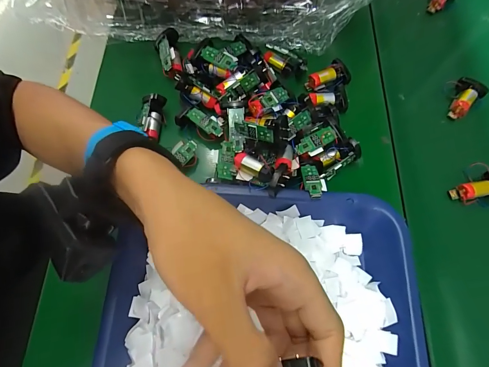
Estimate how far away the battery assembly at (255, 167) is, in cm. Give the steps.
Edge pixels: (234, 156), (272, 176)
Real size ~ 3.9 cm
Size in the image = sqrt((272 - 234)**2 + (176 - 156)**2) = 43 px
Focal length ~ 290 px
Depth = focal length * real size / size in the image = 290 * 3.9 / 43 = 26.3 cm
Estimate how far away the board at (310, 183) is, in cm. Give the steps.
Edge pixels: (308, 164), (315, 198)
Real size ~ 3.3 cm
Size in the image = sqrt((315 - 308)**2 + (198 - 164)**2) = 35 px
Depth = focal length * real size / size in the image = 290 * 3.3 / 35 = 27.3 cm
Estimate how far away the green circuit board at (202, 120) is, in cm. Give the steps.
Edge pixels: (188, 109), (222, 134)
Real size ~ 4.4 cm
Size in the image = sqrt((222 - 188)**2 + (134 - 109)**2) = 42 px
Depth = focal length * real size / size in the image = 290 * 4.4 / 42 = 30.4 cm
